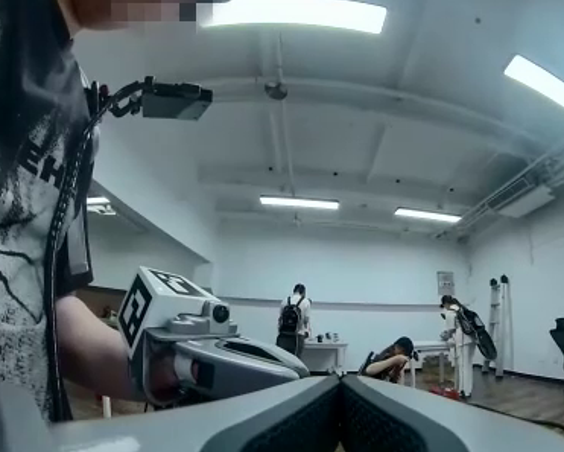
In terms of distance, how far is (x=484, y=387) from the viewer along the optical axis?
204.7 centimetres

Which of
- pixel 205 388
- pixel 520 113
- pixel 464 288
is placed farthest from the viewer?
pixel 464 288

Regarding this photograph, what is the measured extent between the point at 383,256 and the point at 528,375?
3600mm

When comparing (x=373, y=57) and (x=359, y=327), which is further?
(x=359, y=327)

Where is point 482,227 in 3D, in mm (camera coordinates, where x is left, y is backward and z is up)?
(-4256, -3810, 142)

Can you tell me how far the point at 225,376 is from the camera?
0.499 feet

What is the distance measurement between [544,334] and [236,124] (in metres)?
5.586

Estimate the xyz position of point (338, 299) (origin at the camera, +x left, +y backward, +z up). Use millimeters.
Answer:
(-1074, -4274, -1428)

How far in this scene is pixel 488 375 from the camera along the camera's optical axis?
2.507 metres

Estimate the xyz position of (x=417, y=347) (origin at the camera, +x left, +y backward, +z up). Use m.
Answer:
(-1.925, -2.654, -1.760)

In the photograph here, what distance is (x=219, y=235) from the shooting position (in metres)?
5.049

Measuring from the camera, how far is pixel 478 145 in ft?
8.147

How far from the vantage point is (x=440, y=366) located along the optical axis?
9.062 ft

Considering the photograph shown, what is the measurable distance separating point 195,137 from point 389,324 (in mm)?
4745

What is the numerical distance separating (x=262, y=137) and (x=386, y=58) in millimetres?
1881

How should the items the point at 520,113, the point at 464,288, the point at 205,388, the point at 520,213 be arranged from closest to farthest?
the point at 205,388, the point at 520,113, the point at 520,213, the point at 464,288

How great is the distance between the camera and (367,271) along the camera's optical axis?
4.396 meters

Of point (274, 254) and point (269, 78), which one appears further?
point (274, 254)

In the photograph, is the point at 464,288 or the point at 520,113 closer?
the point at 520,113

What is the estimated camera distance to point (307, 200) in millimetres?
3479

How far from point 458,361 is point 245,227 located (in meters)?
4.607

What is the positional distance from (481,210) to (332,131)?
298.8 cm

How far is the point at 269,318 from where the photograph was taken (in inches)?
169.44
